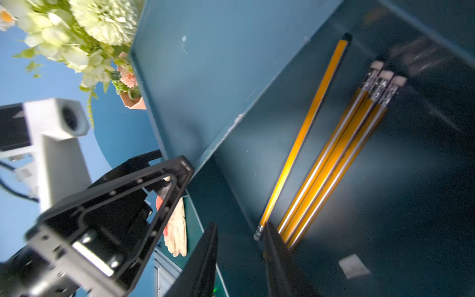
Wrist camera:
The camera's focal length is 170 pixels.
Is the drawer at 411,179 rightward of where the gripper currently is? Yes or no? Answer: yes
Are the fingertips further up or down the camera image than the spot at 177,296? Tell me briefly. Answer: The fingertips are further up in the camera image.
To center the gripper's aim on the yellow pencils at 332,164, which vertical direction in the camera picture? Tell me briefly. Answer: Up, in its own frame.
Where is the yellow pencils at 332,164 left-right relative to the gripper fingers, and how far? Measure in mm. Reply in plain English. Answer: Roughly 71 mm to the right for the yellow pencils at 332,164.
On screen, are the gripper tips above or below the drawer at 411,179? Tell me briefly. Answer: The gripper tips appear below the drawer at 411,179 in the shot.
